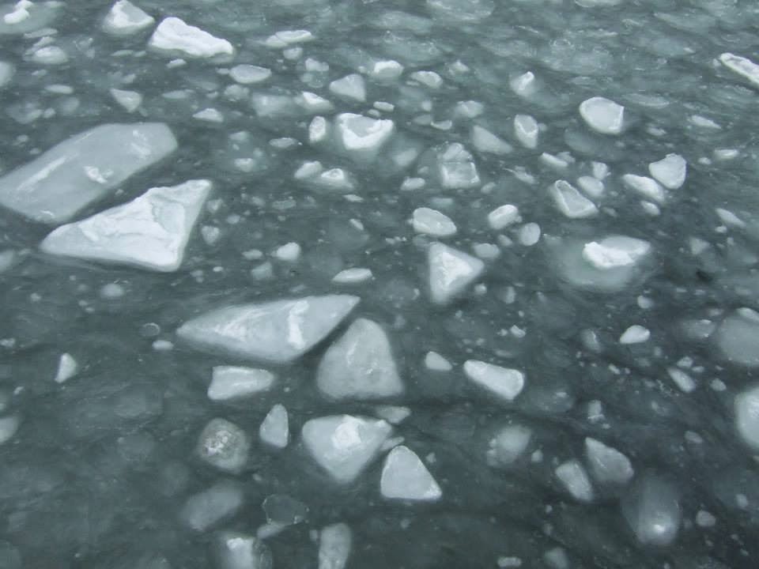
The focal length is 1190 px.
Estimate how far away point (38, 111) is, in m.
4.62
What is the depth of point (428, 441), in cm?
357.4
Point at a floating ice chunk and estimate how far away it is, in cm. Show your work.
Pixel: (268, 326)
Edges: (183, 339), (358, 301)
Apparent size = √((358 - 183)² + (339 - 301)²) = 179 px
Actual size ≈ 57.0 cm
Depth = focal length × actual size / apparent size = 1190 × 57.0 / 179 = 378.9 cm
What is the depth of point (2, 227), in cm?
406.4
